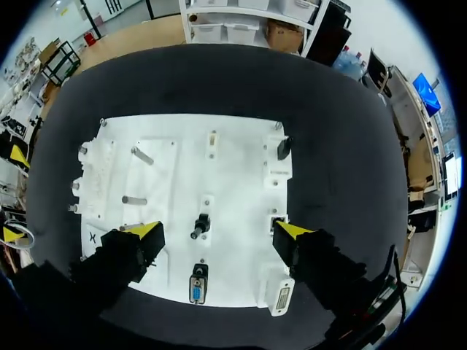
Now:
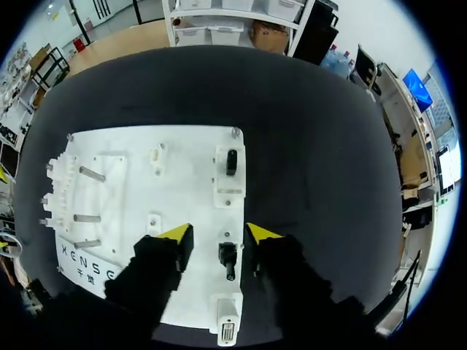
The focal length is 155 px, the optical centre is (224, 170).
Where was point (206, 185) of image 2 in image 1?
[257, 168]
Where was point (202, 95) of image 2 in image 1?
[244, 91]
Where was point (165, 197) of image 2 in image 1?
[219, 179]
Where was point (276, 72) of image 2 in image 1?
[303, 75]
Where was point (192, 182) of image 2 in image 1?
[244, 165]
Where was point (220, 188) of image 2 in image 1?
[271, 170]
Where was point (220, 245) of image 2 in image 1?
[273, 218]
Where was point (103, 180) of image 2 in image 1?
[151, 163]
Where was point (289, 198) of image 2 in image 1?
[319, 183]
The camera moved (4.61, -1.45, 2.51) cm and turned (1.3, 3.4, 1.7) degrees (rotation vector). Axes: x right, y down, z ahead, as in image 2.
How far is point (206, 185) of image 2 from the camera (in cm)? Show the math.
Match in image 1: (257, 168)
Lens distortion: small
With the camera's turn undone = (257, 168) rotated by (-1.3, -3.4, -1.7) degrees = (247, 171)
Shift in x = 247 - 206 = 41 px
Pixels from centre = 247 - 224 = 23 px
Depth = (focal length * move right - pixels from centre * move ahead) / shift = (155 * 4.61 - 23 * 2.51) / 41 = (714.55 - 57.73) / 41 = 656.82 / 41 = 16.0 cm
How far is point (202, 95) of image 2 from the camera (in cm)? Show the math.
Match in image 1: (244, 91)
Lens distortion: too large to triangulate
Depth ≈ 20.0 cm
